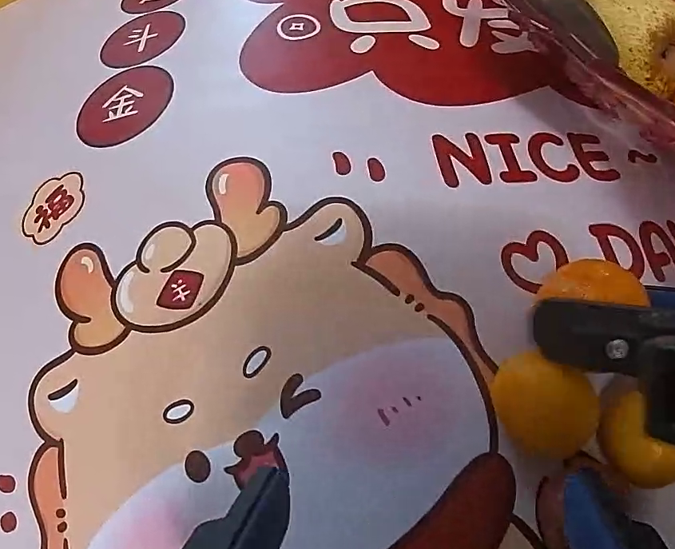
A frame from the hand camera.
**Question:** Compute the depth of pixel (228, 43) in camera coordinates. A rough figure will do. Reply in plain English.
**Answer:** The camera is separated from pixel (228, 43) by 26 centimetres.

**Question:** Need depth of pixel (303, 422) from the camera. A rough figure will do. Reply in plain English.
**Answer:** In camera coordinates, pixel (303, 422) has a depth of 15 centimetres.

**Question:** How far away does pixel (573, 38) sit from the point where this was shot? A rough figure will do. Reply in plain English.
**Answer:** By my estimate, pixel (573, 38) is 15 centimetres from the camera.

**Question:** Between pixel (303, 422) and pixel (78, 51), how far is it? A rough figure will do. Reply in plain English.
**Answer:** Pixel (303, 422) lies at a distance from pixel (78, 51) of about 28 centimetres.

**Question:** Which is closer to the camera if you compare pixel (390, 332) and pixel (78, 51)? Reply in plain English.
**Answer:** Between pixel (390, 332) and pixel (78, 51), the one more in the foreground is pixel (390, 332).

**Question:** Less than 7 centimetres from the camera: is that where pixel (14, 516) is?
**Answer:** No.

